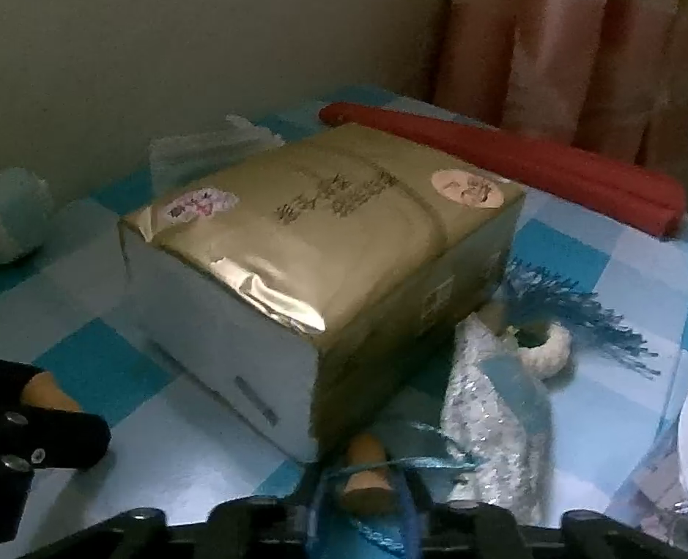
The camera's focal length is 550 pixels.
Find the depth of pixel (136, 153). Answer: 32.9 cm
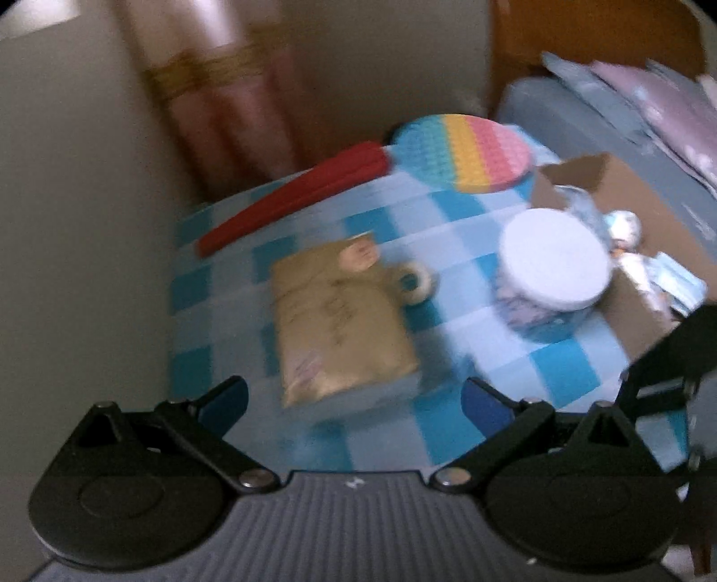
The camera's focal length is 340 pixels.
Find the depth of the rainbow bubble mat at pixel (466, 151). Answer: 40.5 cm
